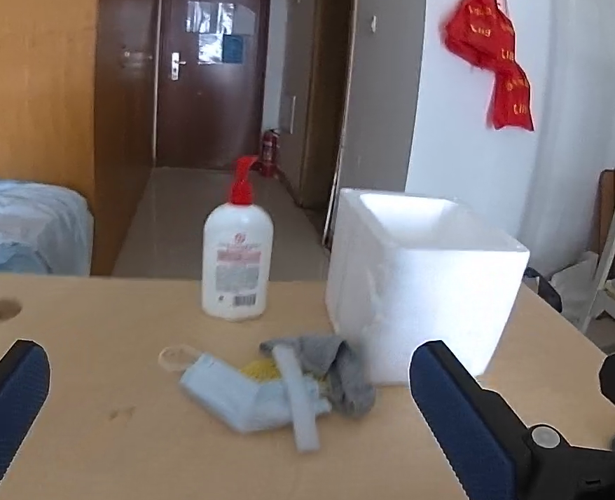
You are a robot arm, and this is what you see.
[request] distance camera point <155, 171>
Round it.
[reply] Approximately 12 ft.
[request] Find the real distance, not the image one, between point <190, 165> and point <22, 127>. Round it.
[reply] Approximately 9 ft.
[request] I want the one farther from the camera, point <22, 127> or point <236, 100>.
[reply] Point <236, 100>.
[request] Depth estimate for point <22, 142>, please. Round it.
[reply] Approximately 4 ft.
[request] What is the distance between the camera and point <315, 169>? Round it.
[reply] Approximately 10 ft.
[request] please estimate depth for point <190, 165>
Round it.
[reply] Approximately 13 ft.
